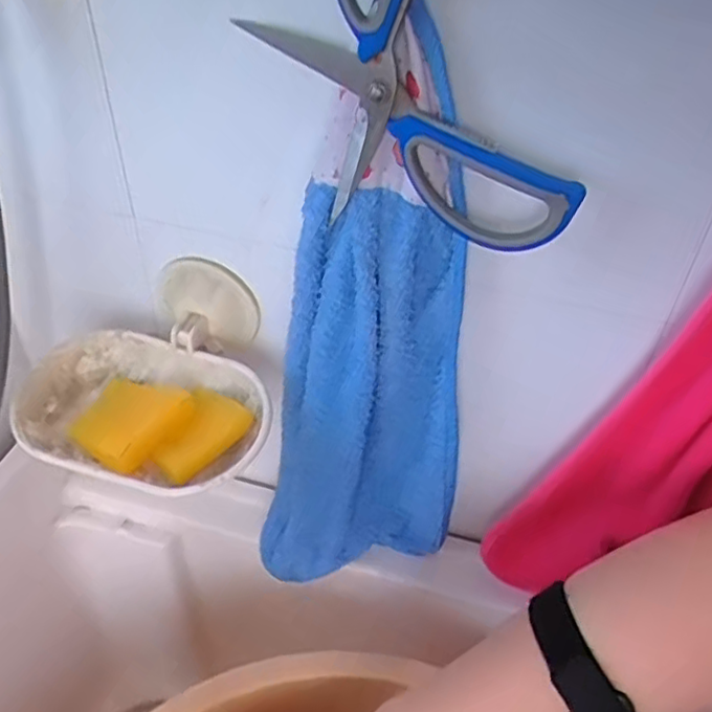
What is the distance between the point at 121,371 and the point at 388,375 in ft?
0.538

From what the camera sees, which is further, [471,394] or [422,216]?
[471,394]

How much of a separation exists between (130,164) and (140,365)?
0.389 ft

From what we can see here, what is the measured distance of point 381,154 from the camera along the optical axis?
12.50 inches

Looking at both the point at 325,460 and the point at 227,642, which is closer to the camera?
the point at 325,460

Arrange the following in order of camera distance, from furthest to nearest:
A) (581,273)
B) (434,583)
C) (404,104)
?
(434,583) → (581,273) → (404,104)

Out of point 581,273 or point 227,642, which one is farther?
point 227,642

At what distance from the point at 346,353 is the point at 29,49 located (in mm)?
225

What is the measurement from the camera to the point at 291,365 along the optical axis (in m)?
0.406

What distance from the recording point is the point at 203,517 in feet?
1.690

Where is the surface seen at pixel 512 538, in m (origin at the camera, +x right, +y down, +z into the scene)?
(0.103, 0.120, 0.448)

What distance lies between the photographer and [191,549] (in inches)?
21.27

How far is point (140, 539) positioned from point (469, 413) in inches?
10.66

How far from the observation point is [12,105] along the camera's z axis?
378 mm

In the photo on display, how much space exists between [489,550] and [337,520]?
0.348 feet

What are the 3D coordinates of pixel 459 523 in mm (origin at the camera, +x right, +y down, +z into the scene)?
(87, 141, 577)

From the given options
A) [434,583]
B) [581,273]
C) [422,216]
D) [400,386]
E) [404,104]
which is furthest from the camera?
[434,583]

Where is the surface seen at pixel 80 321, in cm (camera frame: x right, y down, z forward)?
(-19.0, -2.3, 47.4)

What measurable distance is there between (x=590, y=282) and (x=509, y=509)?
0.164 meters

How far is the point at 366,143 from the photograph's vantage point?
307mm

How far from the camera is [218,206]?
1.275 ft

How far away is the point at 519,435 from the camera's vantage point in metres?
0.508

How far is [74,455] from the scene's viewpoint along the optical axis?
0.374m
